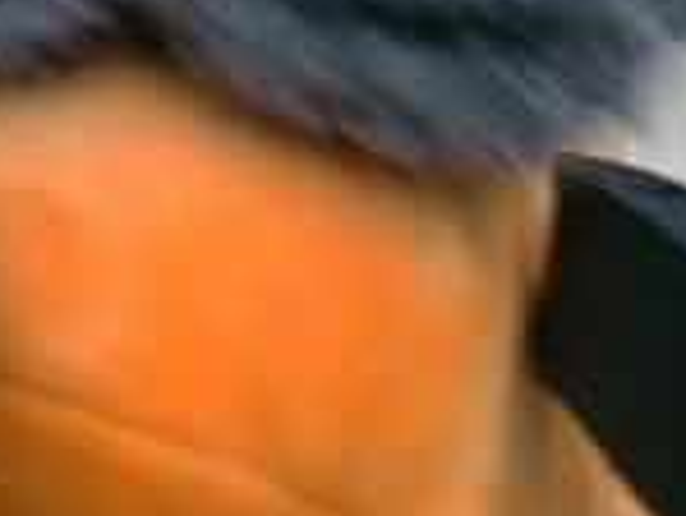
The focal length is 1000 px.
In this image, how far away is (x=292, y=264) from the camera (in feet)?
0.354

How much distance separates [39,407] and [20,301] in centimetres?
1.5

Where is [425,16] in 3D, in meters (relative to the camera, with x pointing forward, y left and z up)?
(0.108, -0.008, 0.026)

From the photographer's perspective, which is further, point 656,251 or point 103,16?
point 103,16

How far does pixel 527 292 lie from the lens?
10.5 cm

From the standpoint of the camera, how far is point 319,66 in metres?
0.107

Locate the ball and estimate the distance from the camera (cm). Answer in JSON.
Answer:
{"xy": [223, 380], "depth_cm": 10.3}

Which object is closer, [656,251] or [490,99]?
[656,251]

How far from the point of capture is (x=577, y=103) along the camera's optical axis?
0.110m

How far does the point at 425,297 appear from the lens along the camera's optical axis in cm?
11.1

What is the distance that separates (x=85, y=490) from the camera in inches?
3.93

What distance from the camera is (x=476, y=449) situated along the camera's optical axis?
0.340ft

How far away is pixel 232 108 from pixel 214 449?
3.9cm

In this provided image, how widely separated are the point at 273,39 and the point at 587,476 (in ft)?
0.175

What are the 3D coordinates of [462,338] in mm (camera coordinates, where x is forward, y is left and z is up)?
(97, -10, -7)

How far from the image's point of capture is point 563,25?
11.1cm

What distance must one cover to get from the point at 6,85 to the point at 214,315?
0.036 metres
